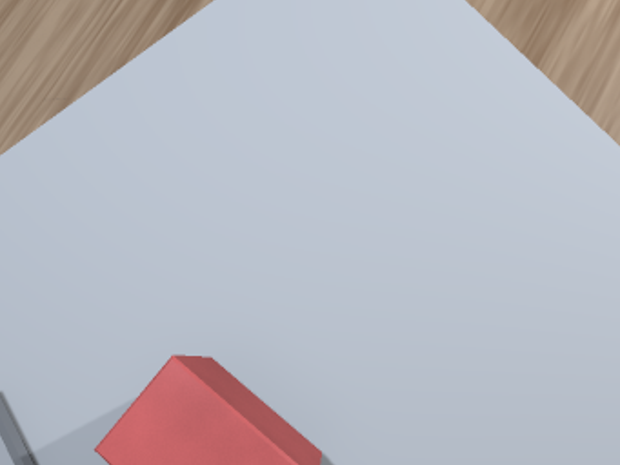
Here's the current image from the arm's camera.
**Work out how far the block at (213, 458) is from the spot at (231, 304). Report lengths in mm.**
Looks like 96 millimetres.

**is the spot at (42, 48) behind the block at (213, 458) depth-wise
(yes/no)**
Yes.

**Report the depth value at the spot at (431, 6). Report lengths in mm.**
Looks like 305 millimetres.

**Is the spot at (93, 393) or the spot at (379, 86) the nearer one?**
The spot at (93, 393) is closer.

